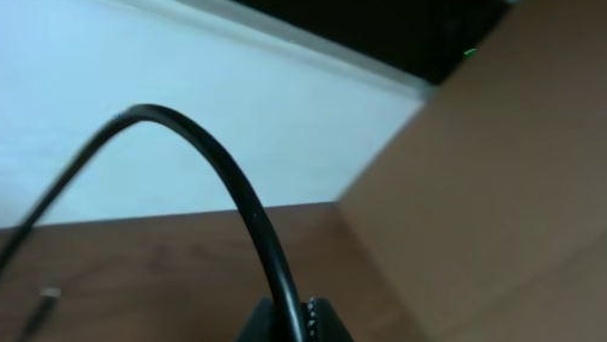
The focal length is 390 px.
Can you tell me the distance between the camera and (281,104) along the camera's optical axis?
0.622m

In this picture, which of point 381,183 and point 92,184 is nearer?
point 92,184

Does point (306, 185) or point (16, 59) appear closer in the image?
point (16, 59)

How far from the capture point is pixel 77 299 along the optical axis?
1.620 feet

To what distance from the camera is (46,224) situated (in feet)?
1.774

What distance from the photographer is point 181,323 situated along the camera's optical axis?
0.557 meters

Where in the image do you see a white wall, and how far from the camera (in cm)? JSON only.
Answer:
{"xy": [53, 98], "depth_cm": 40.7}

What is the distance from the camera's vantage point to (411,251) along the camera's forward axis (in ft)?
2.968

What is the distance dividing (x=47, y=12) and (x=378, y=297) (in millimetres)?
802

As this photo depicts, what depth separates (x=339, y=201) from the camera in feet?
3.399

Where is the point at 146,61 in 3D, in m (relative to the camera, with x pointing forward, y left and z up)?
(0.435, 0.178, 0.123)

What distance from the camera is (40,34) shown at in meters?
0.354

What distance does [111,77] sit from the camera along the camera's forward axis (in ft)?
1.396

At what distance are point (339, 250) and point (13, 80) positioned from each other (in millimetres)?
724

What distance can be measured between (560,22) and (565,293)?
19.49 inches

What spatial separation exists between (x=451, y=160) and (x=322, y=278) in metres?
0.374

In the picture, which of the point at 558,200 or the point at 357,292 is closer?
the point at 558,200

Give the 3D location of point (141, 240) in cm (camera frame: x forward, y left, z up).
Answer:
(61.7, 26.2, -11.3)

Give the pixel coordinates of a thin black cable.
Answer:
(232, 181)
